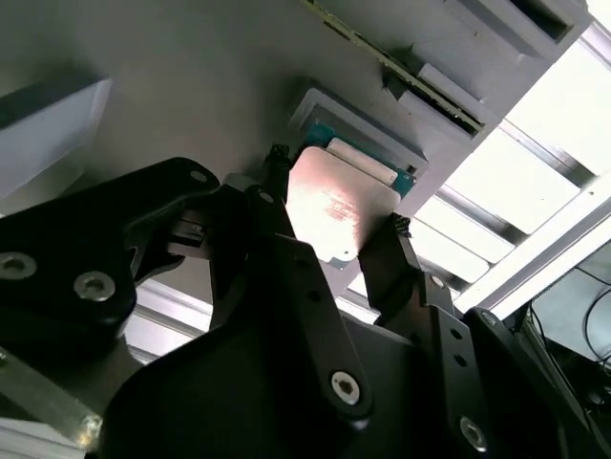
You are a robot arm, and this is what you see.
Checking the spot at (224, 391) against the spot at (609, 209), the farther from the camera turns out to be the spot at (609, 209).
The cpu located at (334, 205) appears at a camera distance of 14.3 centimeters.
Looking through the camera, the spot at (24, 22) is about 13.8 centimeters away.
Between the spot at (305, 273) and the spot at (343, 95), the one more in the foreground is the spot at (305, 273).
